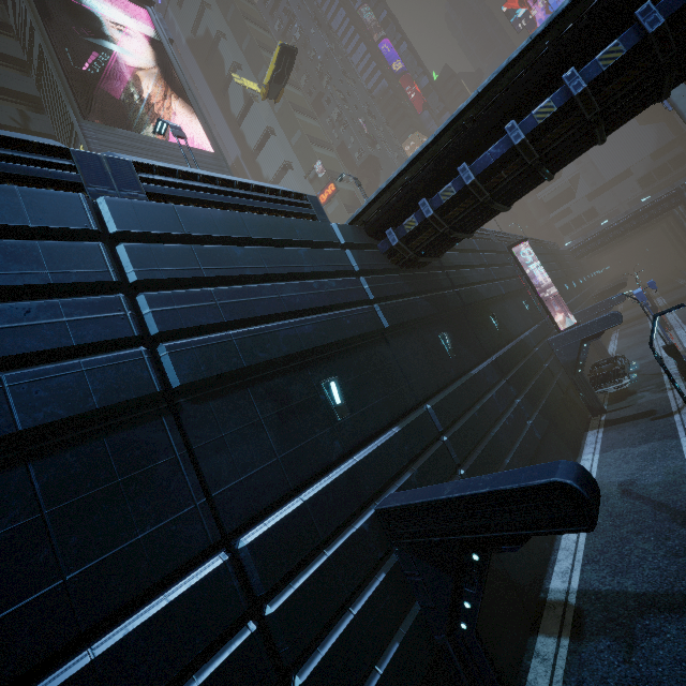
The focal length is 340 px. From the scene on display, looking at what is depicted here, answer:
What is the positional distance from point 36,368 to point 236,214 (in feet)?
16.0

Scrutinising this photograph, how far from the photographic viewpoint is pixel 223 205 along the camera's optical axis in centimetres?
830

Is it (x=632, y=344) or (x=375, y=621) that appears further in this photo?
(x=632, y=344)

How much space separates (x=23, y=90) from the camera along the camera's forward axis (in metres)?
20.9

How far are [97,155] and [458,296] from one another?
1221 centimetres

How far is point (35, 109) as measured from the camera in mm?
21438

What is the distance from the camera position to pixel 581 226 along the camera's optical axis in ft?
261

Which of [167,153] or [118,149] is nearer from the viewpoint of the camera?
[118,149]

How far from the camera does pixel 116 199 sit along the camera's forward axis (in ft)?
19.3

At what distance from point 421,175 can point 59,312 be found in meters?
8.97

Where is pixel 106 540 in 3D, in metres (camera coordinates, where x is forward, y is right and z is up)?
(4.09, -2.82, -2.36)

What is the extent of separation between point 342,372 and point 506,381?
8770 millimetres

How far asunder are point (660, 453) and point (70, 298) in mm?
18406

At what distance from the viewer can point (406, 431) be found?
825 cm

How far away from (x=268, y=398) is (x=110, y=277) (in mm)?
3188

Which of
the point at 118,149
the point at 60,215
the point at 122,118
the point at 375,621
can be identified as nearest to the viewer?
the point at 60,215

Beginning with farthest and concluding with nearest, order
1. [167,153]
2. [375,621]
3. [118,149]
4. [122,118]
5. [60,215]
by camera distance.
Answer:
[122,118] → [167,153] → [118,149] → [375,621] → [60,215]

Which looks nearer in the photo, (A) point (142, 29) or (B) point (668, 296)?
(A) point (142, 29)

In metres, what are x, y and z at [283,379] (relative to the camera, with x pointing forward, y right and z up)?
(6.80, -1.18, -0.73)

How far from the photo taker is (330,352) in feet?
26.3

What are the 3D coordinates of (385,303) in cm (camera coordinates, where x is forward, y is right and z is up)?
(1014, 125, 116)

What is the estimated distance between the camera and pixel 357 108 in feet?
202

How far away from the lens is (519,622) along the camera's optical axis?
324 inches
